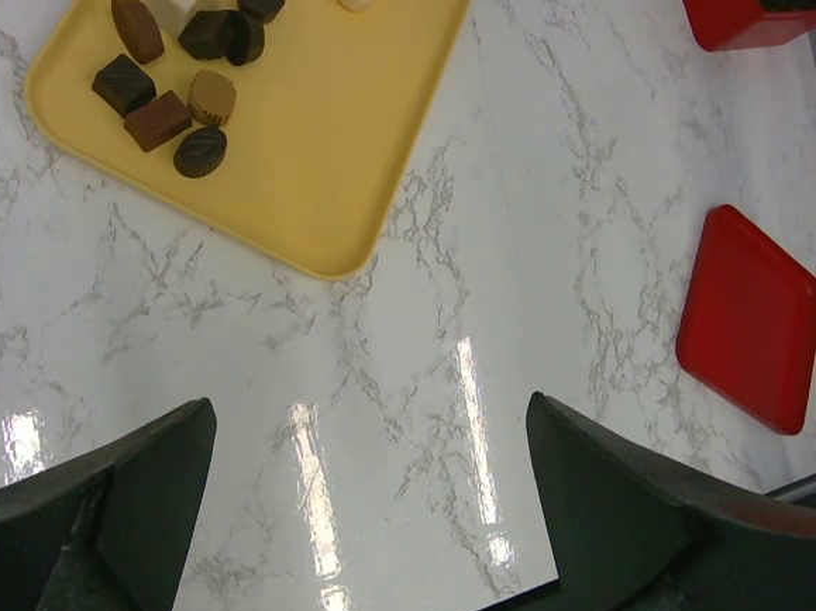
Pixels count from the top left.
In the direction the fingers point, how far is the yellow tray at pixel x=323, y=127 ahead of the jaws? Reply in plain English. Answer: In the pointing direction, the distance still to close between the jaws and the yellow tray at pixel x=323, y=127 is 274 mm.
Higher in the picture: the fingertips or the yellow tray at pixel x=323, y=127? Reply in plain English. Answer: In the picture, the yellow tray at pixel x=323, y=127 appears higher than the fingertips.
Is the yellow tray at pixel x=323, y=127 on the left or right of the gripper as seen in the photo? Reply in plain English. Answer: Relative to the gripper, the yellow tray at pixel x=323, y=127 is on the left.
